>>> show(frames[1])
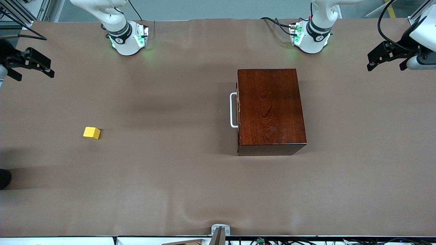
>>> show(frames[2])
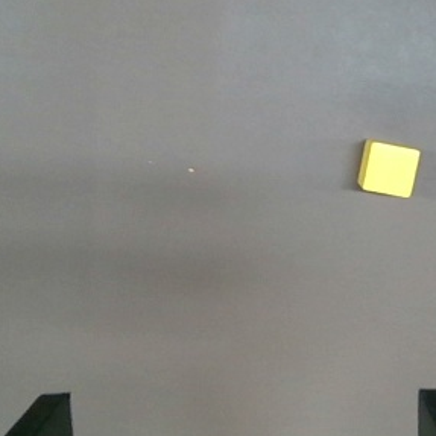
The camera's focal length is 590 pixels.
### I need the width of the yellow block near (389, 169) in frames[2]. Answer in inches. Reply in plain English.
About 2.3 in, judging by the image.

